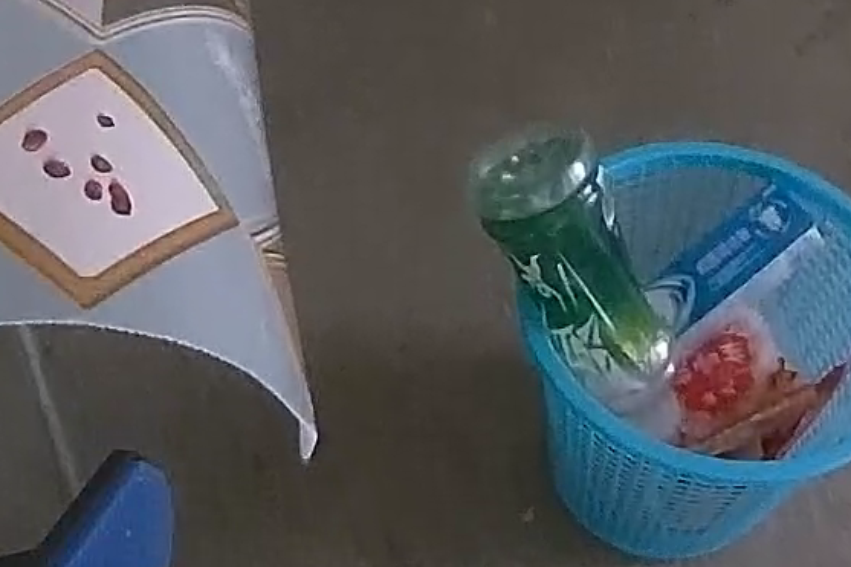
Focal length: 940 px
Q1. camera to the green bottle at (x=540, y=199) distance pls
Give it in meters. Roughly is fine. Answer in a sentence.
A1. Looking through the camera, the green bottle at (x=540, y=199) is about 0.47 m away.

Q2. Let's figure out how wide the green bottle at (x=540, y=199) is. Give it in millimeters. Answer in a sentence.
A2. A grasp on the green bottle at (x=540, y=199) requires a jaw opening of about 57 mm.

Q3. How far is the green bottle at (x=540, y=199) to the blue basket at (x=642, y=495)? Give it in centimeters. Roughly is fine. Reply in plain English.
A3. Straight-line distance, the green bottle at (x=540, y=199) to the blue basket at (x=642, y=495): 20 cm.

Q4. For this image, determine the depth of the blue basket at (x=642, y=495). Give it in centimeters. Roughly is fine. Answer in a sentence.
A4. The distance from the camera to the blue basket at (x=642, y=495) is 54 cm.

